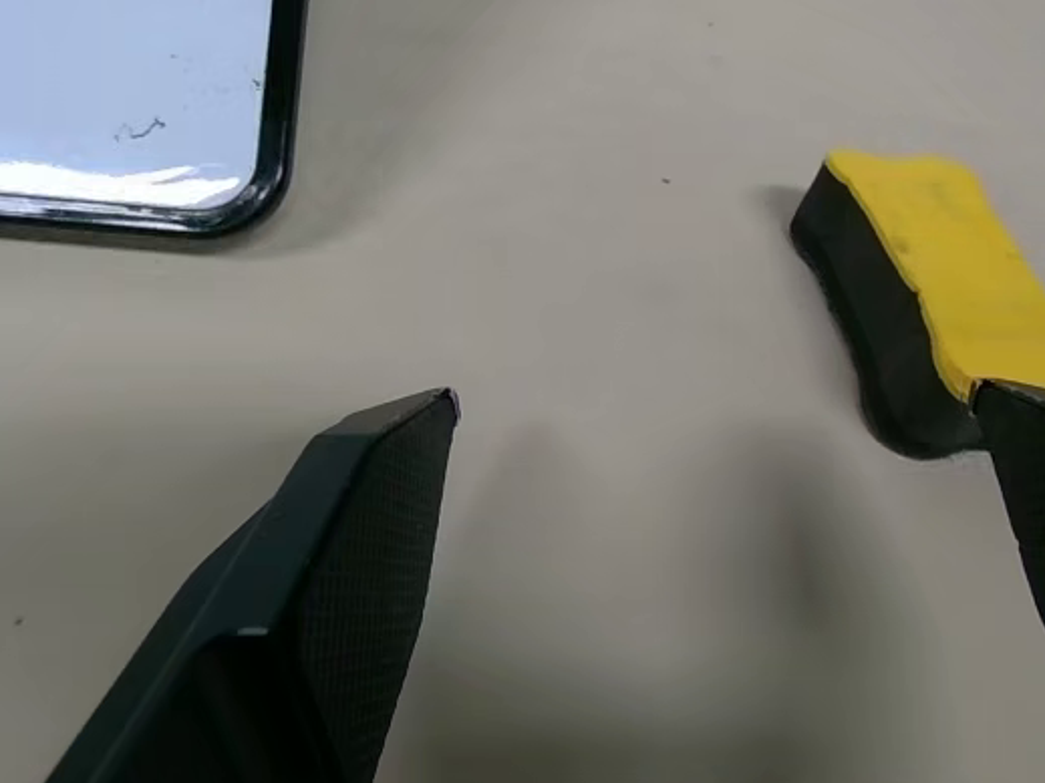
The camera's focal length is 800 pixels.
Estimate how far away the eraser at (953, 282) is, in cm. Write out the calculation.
Actual span ≈ 3.6 cm
Edge pixels: (842, 329), (1022, 254)
Span in the image = √((1022 - 842)² + (329 - 254)²) = 195 px
Depth = focal length × actual span / span in the image = 800 × 3.6 / 195 = 14.8 cm
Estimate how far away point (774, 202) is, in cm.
18.2
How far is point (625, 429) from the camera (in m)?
0.131
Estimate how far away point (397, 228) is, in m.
0.149
